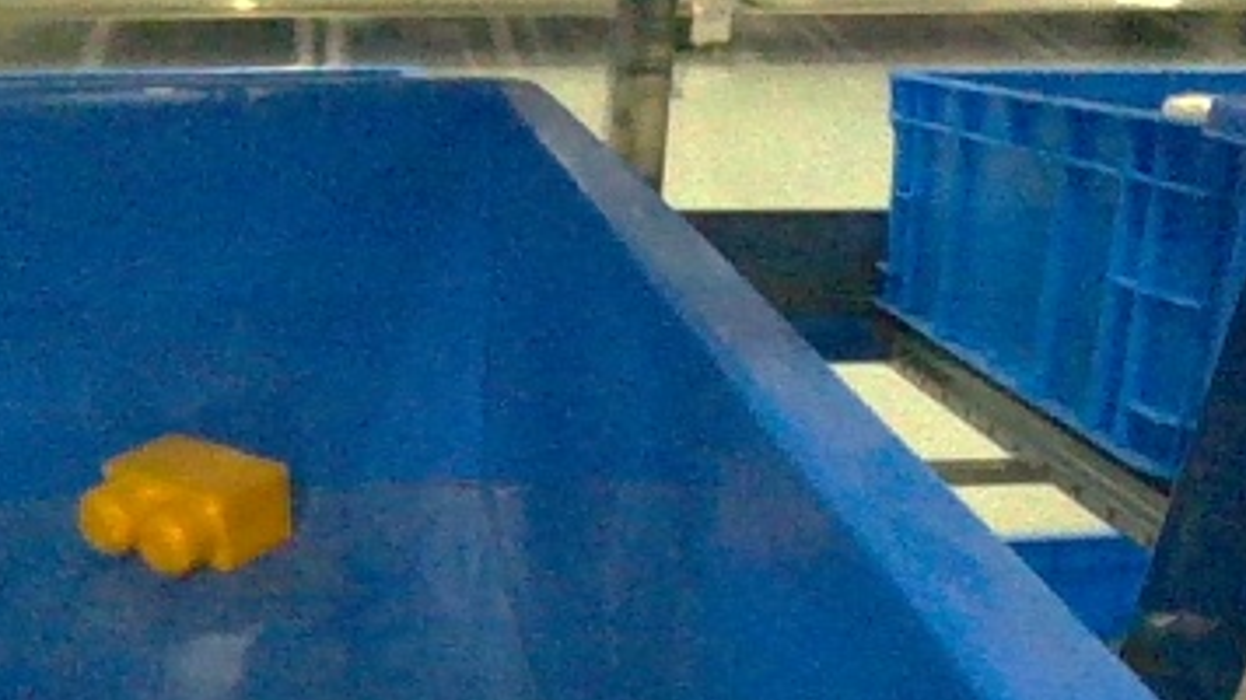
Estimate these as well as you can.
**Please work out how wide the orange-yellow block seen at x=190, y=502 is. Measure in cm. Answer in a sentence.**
The width across the orange-yellow block seen at x=190, y=502 works out to 7.9 centimeters.

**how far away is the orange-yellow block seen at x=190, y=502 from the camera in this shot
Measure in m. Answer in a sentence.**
Along the camera's viewing axis, the orange-yellow block seen at x=190, y=502 is 0.525 meters out.

